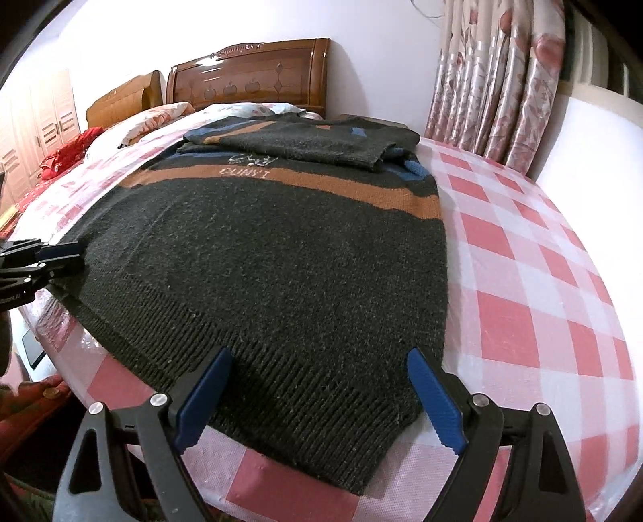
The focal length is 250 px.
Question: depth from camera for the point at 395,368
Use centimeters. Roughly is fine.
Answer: 12 centimeters

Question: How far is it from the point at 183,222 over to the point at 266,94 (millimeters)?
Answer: 1800 millimeters

